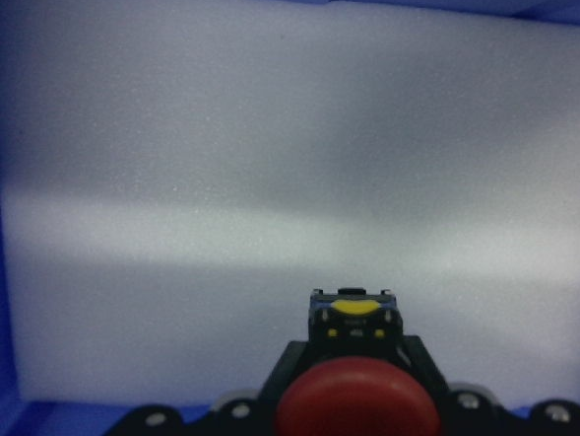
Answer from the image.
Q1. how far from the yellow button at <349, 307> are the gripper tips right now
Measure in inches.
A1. It's 1.0 inches.

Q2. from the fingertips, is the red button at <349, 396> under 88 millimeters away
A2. yes

